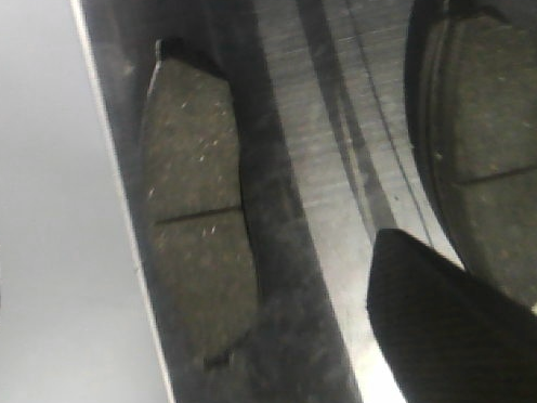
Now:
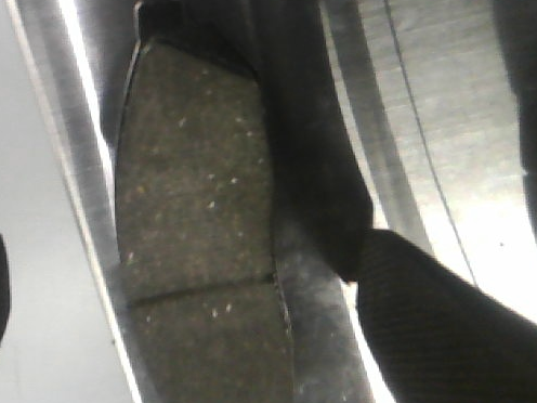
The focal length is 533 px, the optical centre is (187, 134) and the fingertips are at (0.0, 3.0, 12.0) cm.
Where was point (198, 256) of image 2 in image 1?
[193, 193]
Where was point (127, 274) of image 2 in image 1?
[148, 204]
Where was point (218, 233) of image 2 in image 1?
[206, 177]
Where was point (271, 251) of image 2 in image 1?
[240, 191]
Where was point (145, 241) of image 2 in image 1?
[160, 182]
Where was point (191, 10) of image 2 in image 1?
[189, 43]
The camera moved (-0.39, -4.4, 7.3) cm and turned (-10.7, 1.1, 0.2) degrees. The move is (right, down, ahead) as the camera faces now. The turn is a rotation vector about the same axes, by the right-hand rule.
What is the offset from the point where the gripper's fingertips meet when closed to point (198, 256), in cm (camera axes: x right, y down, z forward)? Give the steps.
Same point in image 1: (193, 193)
Lens distortion: small
Corrected for the turn = (193, 193) rotated by (10.7, -1.1, -0.2) degrees = (183, 93)
Shift in y = 93 − 256 = -163 px
Pixels from centre = 93 − 134 = -41 px
Depth = (focal length × move down − pixels from centre × move ahead) ÷ shift = (533 × (-4.4) − (-41) × 7.3) ÷ (-163) = (-2345.2 − (-299.3)) ÷ (-163) = -2045.9 ÷ (-163) = 12.6 cm
Right of the camera = (x − centre x) × depth ÷ focal length = (198 − 187) × 12.6 ÷ 533 = 0.3 cm
Down from the camera = (y − centre y) × depth ÷ focal length = (256 − 134) × 12.6 ÷ 533 = 2.9 cm
Offset = (right, down, depth) − fingertips = (0.3, 2.9, 12.6) − (0.0, 3.0, 12.0) = (0.3, -0.1, 0.6) cm
Between the fingers? maybe
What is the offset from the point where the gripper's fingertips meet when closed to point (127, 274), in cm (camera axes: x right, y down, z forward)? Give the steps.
Same point in image 1: (148, 204)
Lens distortion: small
Corrected for the turn = (148, 204) rotated by (10.7, -1.1, -0.2) degrees = (138, 104)
Shift in y = 104 − 274 = -170 px
Pixels from centre = 104 − 134 = -30 px
Depth = (focal length × move down − pixels from centre × move ahead) ÷ shift = (533 × (-4.4) − (-30) × 7.3) ÷ (-170) = (-2345.2 − (-219)) ÷ (-170) = -2126.2 ÷ (-170) = 12.5 cm
Right of the camera = (x − centre x) × depth ÷ focal length = (127 − 187) × 12.5 ÷ 533 = -1.4 cm
Down from the camera = (y − centre y) × depth ÷ focal length = (274 − 134) × 12.5 ÷ 533 = 3.3 cm
Offset = (right, down, depth) − fingertips = (-1.4, 3.3, 12.5) − (0.0, 3.0, 12.0) = (-1.4, 0.3, 0.5) cm
Between the fingers? yes
